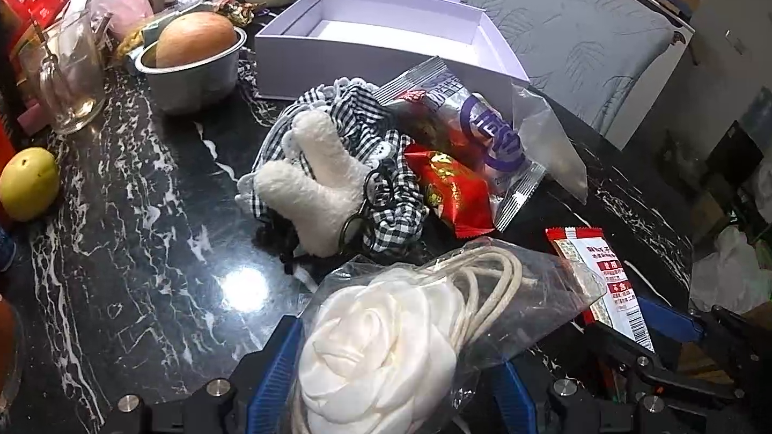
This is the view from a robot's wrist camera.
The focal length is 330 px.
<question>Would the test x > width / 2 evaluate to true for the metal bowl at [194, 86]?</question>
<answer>no</answer>
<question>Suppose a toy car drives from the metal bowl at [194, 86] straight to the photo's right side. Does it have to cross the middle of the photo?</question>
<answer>yes</answer>
